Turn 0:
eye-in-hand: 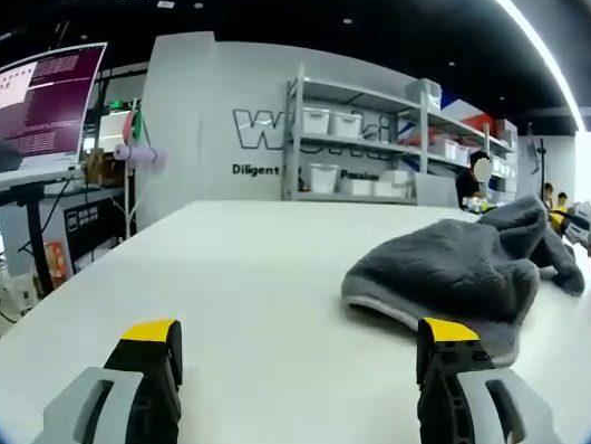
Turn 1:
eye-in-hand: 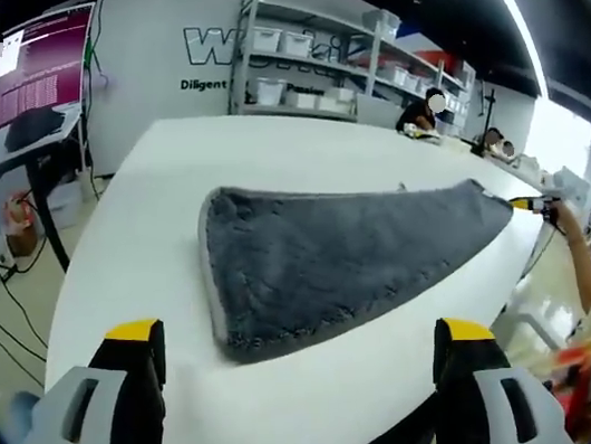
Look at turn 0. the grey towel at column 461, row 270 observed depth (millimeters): 174
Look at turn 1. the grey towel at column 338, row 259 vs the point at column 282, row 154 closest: grey towel at column 338, row 259
